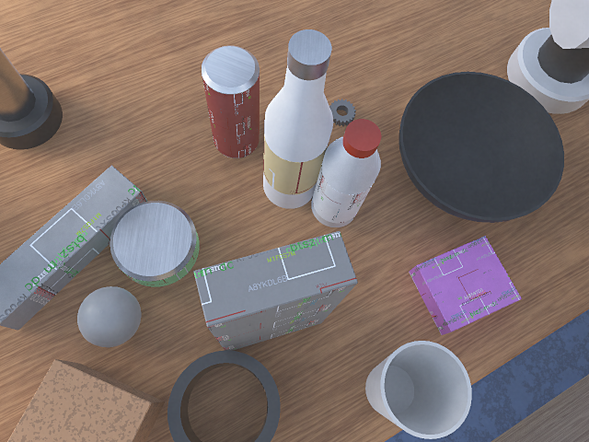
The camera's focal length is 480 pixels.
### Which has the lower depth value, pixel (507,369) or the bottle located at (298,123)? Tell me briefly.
It's the bottle located at (298,123).

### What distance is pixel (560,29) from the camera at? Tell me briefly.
52.6 centimeters, roughly.

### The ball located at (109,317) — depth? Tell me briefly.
Looks like 43.0 centimeters.

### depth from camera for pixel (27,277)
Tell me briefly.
I'd say 45.2 centimeters.

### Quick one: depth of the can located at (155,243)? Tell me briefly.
47.7 centimeters from the camera.

